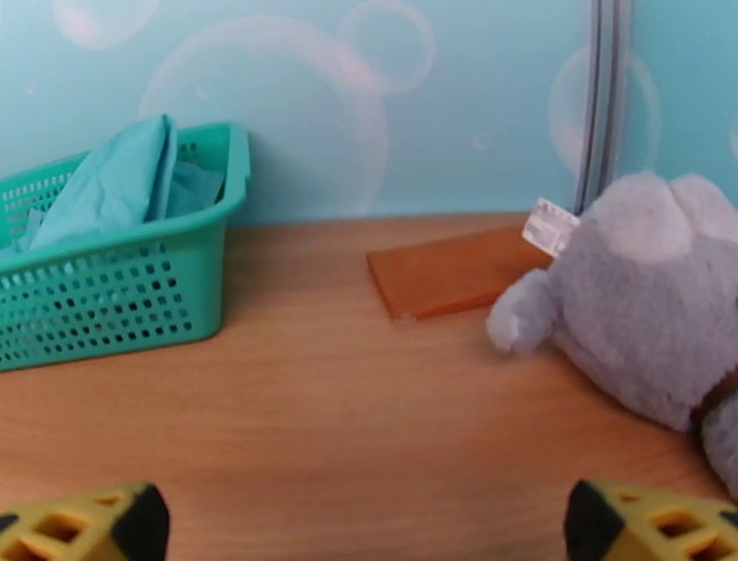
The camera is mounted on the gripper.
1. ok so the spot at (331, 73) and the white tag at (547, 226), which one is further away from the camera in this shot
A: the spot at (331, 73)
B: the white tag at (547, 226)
A
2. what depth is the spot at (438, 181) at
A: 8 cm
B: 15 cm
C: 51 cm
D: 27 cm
C
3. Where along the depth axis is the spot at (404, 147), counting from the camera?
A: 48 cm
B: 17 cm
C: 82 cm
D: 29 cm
A
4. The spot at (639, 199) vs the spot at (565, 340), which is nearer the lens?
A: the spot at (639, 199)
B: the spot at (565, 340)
A
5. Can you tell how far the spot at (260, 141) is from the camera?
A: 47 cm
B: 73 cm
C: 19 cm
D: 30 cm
A
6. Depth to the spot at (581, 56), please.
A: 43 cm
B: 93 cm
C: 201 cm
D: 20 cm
A
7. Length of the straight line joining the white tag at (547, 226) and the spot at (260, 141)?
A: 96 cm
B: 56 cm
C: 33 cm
C
